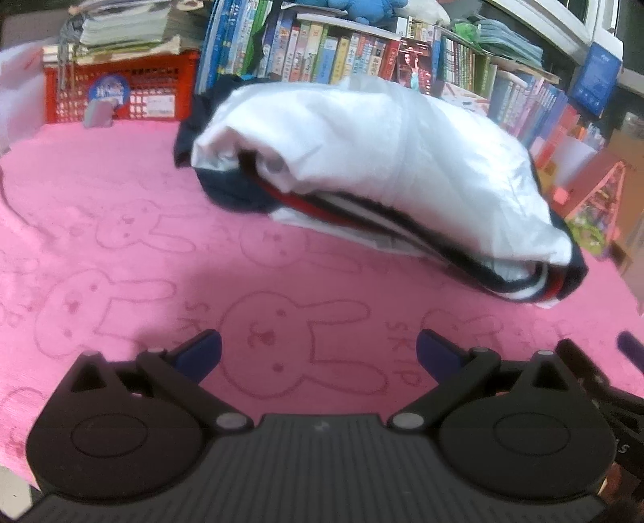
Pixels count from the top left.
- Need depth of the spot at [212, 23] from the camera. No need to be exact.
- 37 centimeters.
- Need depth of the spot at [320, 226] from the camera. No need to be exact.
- 27 centimeters.
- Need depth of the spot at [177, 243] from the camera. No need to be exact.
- 22 centimeters.
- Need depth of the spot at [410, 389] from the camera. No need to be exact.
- 17 centimeters.
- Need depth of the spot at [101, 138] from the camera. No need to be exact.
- 36 centimeters.
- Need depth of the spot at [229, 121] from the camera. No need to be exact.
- 19 centimeters.
